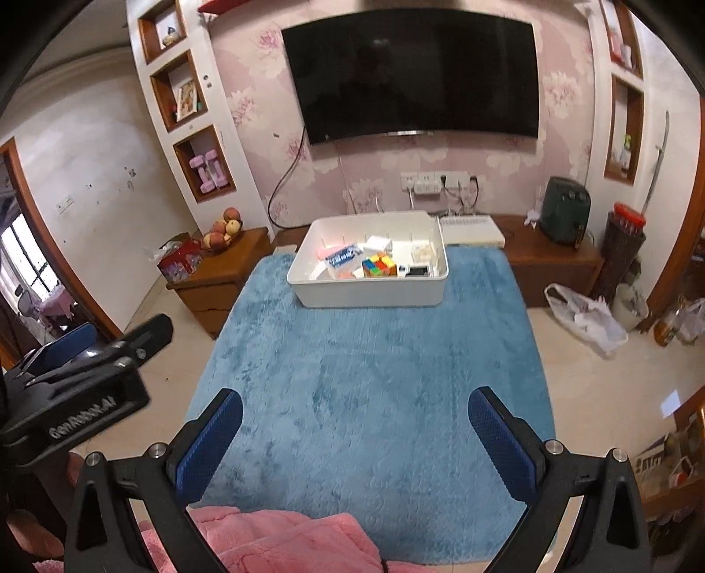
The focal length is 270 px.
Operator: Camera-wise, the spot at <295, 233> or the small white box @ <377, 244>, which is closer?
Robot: It looks like the small white box @ <377, 244> is nearer.
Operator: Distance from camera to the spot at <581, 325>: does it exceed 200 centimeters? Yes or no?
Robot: No
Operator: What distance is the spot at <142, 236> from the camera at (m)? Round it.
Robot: I'd say 1.77 meters.
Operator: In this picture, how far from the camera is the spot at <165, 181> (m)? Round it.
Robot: About 1.91 meters.
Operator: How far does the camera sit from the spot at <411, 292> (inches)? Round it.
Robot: Somewhere near 19 inches.
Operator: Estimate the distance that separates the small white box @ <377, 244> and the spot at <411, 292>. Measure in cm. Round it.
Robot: Estimated: 20 centimeters.
